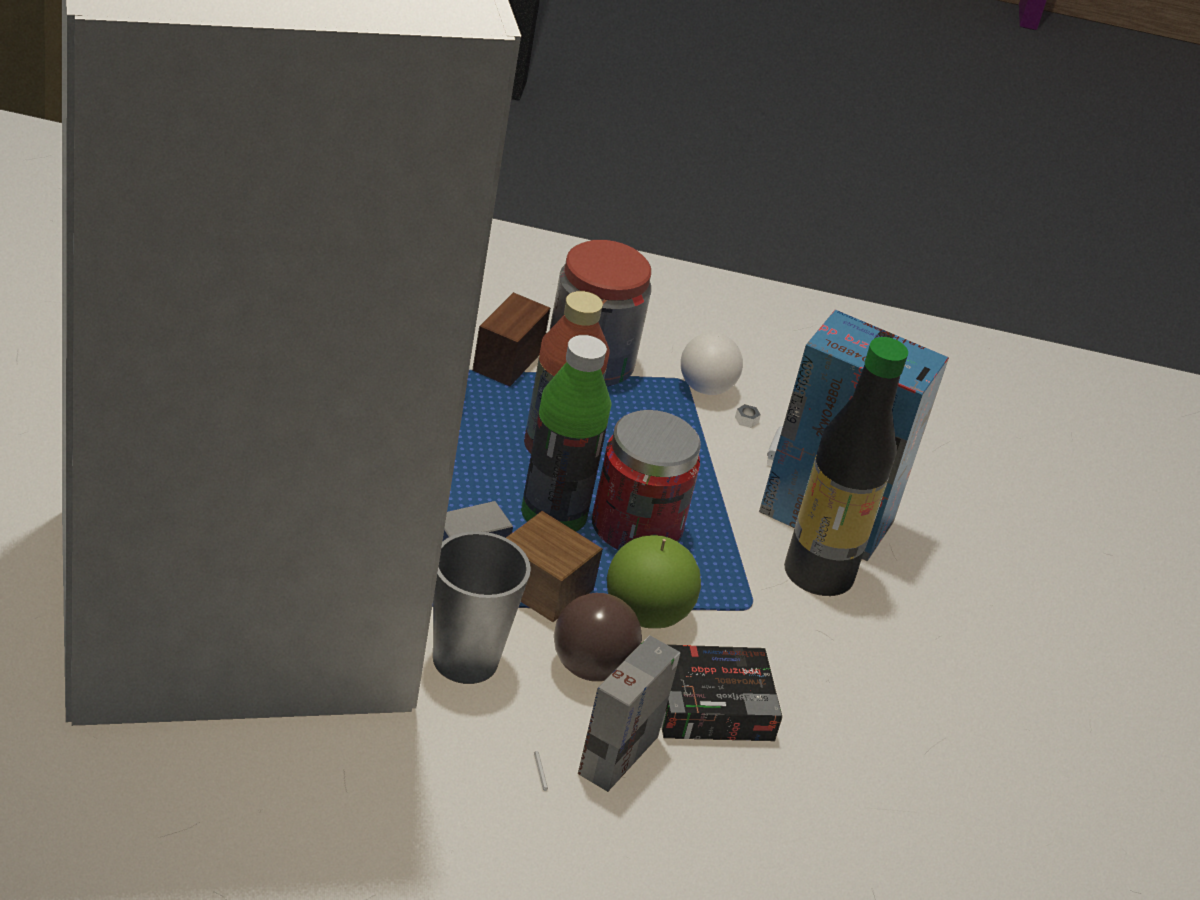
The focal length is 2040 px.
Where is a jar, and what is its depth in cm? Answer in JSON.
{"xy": [646, 478], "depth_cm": 161.3}
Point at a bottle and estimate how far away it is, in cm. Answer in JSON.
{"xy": [569, 437], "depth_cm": 160.6}
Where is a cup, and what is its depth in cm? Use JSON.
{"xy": [472, 617], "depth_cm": 147.2}
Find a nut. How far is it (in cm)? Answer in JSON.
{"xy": [747, 416], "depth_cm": 182.6}
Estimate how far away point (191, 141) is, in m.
1.150
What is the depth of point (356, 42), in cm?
113.2
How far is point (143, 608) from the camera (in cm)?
137.0
